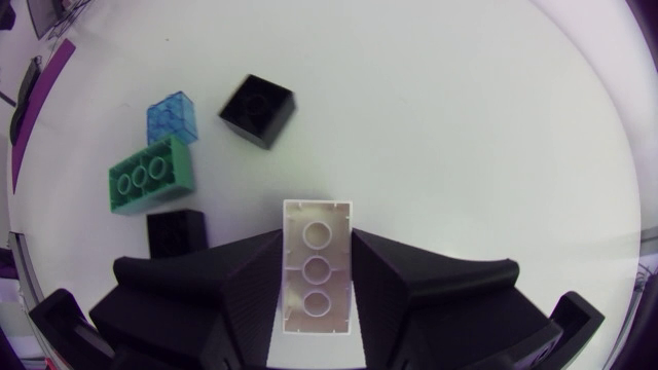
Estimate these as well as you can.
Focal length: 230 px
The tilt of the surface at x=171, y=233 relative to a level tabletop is 1 deg.
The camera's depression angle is 78 deg.
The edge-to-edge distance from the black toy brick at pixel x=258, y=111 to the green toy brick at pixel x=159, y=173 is 2.9 centimetres.
